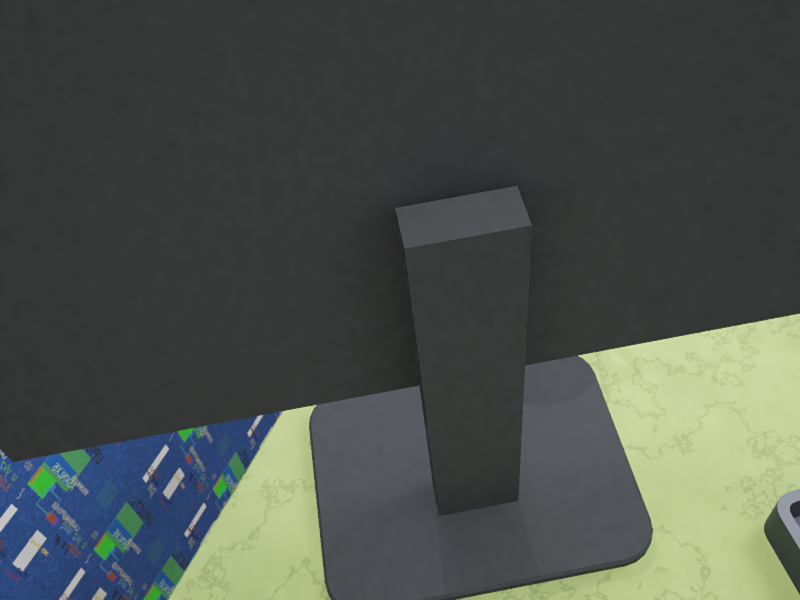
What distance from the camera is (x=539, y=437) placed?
579 millimetres

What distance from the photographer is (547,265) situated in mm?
405

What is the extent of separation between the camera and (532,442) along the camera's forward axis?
57.7 cm

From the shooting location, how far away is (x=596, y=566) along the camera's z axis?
1.701 ft

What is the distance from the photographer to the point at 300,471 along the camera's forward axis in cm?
59.1

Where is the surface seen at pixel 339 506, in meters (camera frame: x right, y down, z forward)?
(-0.042, 0.144, 0.560)

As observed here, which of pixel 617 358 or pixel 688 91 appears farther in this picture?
pixel 617 358

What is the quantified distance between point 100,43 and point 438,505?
36.6 centimetres

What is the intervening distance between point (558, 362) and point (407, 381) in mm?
193

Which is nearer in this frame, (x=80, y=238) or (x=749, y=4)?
(x=749, y=4)

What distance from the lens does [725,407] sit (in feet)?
1.941

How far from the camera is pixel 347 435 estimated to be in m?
0.595

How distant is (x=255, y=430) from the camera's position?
1.135 m

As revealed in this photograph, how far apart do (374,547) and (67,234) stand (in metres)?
0.304

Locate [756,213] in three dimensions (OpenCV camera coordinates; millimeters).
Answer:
(177, -43, 400)

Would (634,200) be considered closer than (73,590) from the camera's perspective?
Yes

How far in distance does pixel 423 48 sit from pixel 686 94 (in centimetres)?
11.7

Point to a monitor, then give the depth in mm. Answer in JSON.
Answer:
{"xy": [280, 259], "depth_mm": 371}
